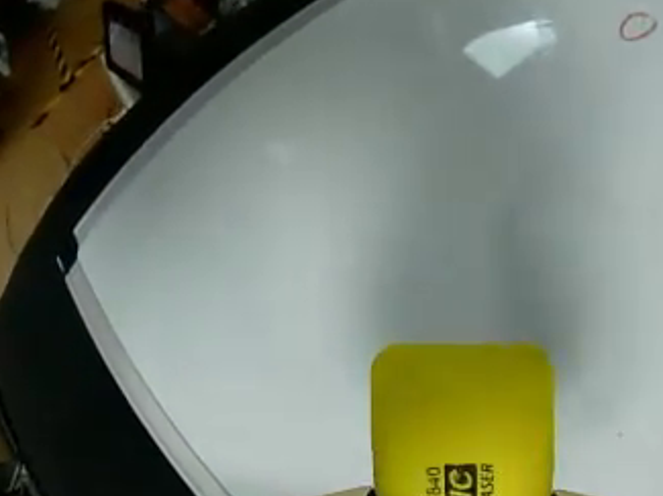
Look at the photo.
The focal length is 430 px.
point-to-point distance the eraser @ (457, 486)–the surface at (653, 158):
20.2 cm
nearer of the surface at (653, 158) and the eraser @ (457, 486):
the eraser @ (457, 486)
estimated 3D distance, the surface at (117, 462) to the surface at (147, 188):
16.1 cm
camera depth of the surface at (360, 260):
20.4 cm
which farther the surface at (117, 462) or the surface at (472, 405):
the surface at (117, 462)
